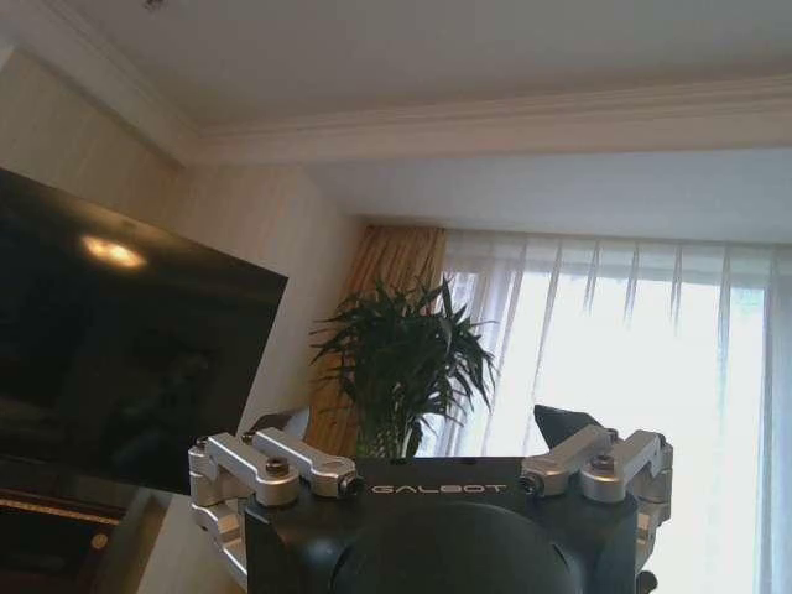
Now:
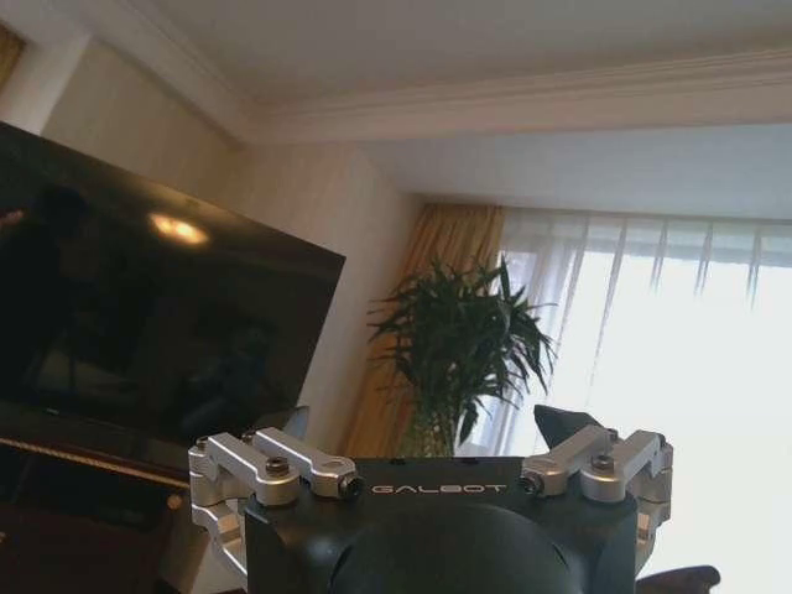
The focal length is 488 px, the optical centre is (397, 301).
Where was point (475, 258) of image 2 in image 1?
[418, 278]
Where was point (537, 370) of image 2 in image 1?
[481, 388]
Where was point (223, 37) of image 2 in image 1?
[160, 56]
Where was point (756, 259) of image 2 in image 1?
[678, 277]
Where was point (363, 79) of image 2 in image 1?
[304, 102]
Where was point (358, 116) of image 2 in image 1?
[300, 138]
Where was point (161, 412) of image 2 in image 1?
[87, 443]
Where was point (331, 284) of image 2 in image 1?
[272, 304]
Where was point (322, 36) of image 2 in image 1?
[262, 58]
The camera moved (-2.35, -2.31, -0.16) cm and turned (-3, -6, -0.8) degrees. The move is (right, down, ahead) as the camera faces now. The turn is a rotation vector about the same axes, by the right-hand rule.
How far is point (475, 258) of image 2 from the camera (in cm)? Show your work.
In image 1: (418, 278)
Lens distortion: small
Corrected for the turn = (418, 278) rotated by (3, 6, 0.8) degrees = (470, 253)
Shift in x = 470 - 475 = -5 px, too small to triangulate
Depth ≈ 262.4 cm
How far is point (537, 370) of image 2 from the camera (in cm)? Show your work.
In image 1: (481, 388)
Lens distortion: small
Corrected for the turn = (481, 388) rotated by (3, 6, 0.8) degrees = (533, 365)
Shift in y = 365 - 370 = -5 px, too small to triangulate
Depth ≈ 189.1 cm
